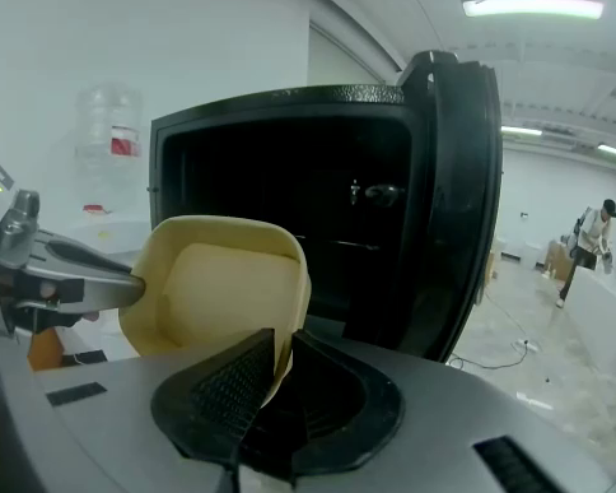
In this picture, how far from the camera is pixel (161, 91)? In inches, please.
The camera is 22.6 inches from pixel (161, 91).
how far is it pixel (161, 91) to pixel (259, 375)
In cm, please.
Around 112.4 centimetres.
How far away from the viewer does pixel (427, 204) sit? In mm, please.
Roughly 149 millimetres from the viewpoint.
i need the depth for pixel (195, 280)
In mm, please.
Depth: 150 millimetres.
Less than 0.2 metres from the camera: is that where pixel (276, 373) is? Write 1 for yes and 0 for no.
1
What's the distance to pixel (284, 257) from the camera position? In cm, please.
Close to 14.4 centimetres.
